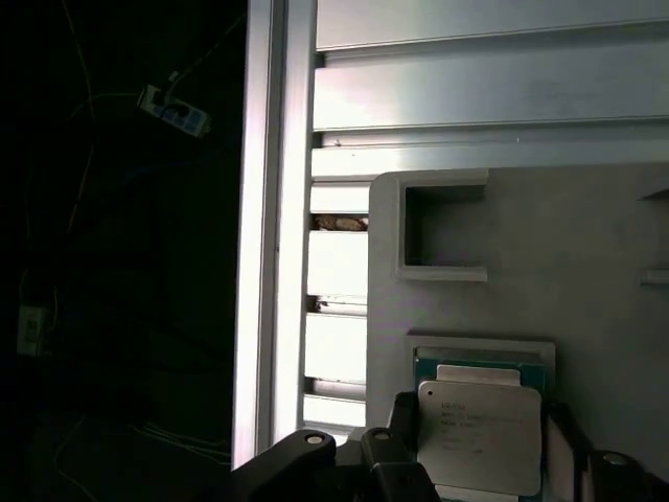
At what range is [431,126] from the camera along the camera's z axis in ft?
0.610

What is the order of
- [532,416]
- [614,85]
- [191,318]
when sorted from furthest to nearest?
[191,318] > [614,85] > [532,416]

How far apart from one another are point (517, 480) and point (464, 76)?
0.530 feet

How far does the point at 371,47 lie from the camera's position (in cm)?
19.4

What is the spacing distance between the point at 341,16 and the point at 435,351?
6.40 inches

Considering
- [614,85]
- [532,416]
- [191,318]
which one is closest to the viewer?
[532,416]

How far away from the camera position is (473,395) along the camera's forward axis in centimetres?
14.8

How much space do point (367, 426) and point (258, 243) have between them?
0.099m

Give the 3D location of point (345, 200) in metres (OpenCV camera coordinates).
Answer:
(0.006, -0.028, 0.195)

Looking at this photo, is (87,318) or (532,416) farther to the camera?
(87,318)

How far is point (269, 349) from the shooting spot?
8.01 inches

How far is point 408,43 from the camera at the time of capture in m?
0.189

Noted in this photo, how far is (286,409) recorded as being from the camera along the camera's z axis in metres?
0.200

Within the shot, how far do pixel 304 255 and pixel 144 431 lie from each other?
49.93 inches

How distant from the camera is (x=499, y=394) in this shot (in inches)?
5.74

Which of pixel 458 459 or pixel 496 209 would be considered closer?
pixel 458 459

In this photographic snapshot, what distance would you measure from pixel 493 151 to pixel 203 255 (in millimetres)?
1081

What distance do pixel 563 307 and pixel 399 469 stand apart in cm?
10.2

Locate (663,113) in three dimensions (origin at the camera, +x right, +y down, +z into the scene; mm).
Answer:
(129, -57, 160)

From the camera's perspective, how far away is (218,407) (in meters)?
1.141

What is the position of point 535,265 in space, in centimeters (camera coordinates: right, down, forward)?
(8.1, 0.2, 16.4)

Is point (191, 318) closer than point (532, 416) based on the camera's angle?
No

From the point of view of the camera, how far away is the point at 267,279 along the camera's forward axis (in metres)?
0.204
